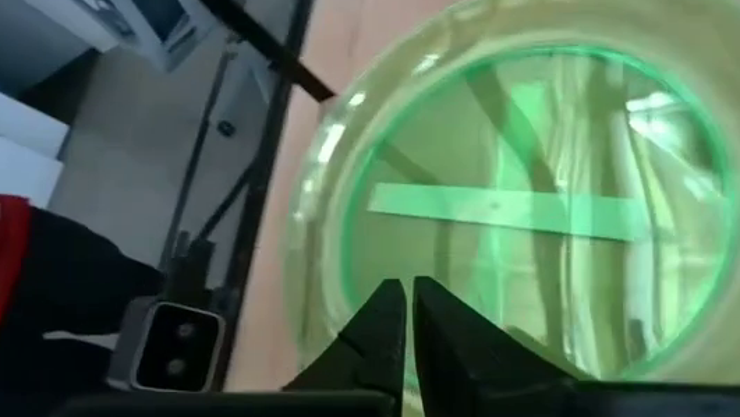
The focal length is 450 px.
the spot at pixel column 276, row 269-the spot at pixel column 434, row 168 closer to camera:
spot at pixel column 434, row 168
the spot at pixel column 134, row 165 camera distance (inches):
94
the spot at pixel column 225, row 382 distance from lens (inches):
10
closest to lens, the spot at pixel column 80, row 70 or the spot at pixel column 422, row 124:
spot at pixel column 422, row 124
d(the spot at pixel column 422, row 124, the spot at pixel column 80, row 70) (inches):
168
